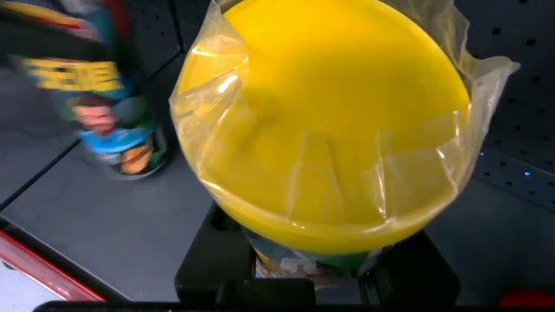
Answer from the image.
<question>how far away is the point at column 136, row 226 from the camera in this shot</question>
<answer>about 27.2 centimetres</answer>
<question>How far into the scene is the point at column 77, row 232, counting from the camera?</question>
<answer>about 26.4 centimetres</answer>
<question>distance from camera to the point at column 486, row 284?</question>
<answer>about 27.6 centimetres</answer>
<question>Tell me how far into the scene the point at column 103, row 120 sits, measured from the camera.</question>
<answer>about 21.6 centimetres</answer>
